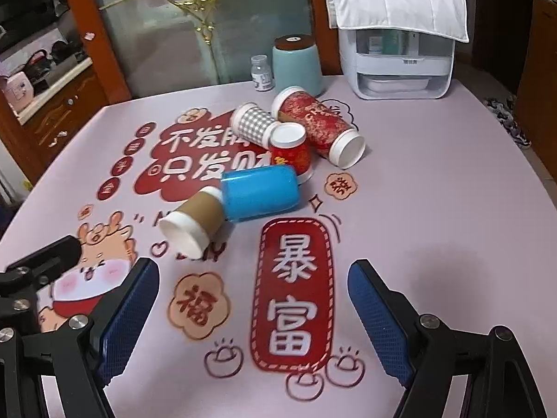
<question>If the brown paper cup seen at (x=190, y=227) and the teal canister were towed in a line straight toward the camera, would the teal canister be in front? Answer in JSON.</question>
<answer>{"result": "no"}</answer>
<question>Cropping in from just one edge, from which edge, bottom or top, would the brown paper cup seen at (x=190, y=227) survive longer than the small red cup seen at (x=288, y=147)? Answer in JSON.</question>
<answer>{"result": "top"}</answer>
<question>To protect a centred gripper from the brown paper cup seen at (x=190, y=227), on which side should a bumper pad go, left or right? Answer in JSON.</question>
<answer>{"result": "left"}</answer>
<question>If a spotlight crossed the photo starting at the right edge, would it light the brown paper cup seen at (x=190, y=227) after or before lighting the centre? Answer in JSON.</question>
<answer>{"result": "after"}</answer>
